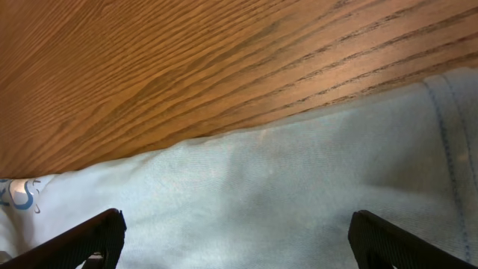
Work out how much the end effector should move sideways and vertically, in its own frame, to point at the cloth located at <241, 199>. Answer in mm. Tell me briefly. Shift 3 millimeters to the right and 40 millimeters down.
